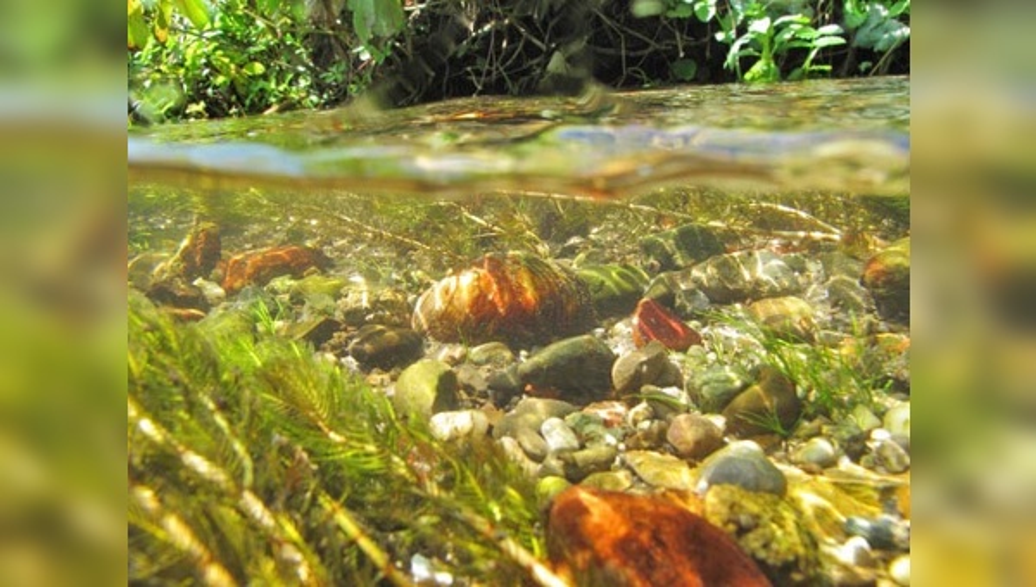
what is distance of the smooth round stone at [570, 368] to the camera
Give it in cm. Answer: 105.2 cm
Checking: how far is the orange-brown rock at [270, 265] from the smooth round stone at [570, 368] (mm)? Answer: 354 mm
